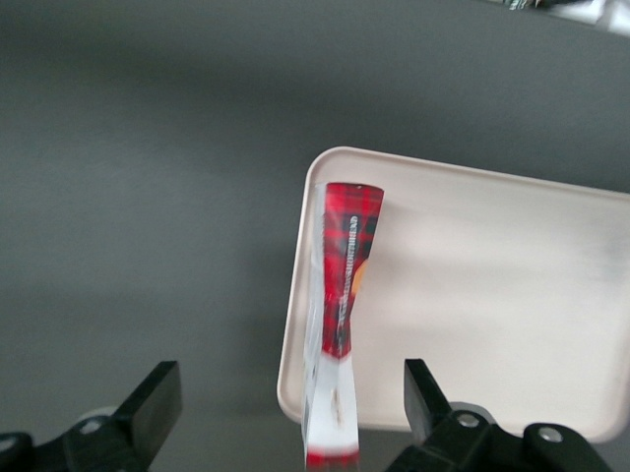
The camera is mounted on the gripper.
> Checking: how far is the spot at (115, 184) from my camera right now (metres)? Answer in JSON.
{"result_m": 0.336}
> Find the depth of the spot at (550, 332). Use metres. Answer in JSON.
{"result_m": 0.400}
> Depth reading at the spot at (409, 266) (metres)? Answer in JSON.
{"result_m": 0.374}
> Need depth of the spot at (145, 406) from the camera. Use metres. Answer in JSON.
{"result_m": 0.118}
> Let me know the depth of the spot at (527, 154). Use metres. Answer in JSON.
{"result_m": 0.378}
